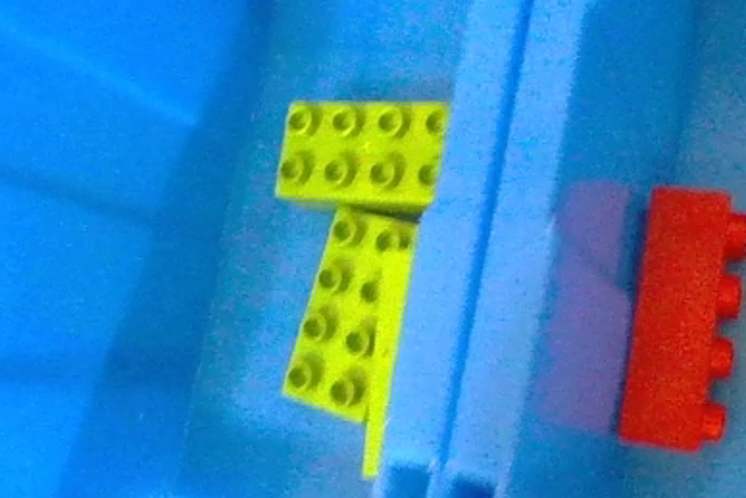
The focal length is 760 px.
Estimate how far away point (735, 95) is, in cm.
21.9
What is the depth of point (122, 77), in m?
0.23
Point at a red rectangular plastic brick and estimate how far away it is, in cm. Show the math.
Position in the image: (687, 289)
Edges: (668, 447), (704, 192)
Apparent size = √((704 - 668)² + (447 - 192)²) = 258 px
Real size ≈ 6.4 cm
Depth = focal length × real size / apparent size = 760 × 6.4 / 258 = 18.9 cm
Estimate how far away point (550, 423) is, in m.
0.14
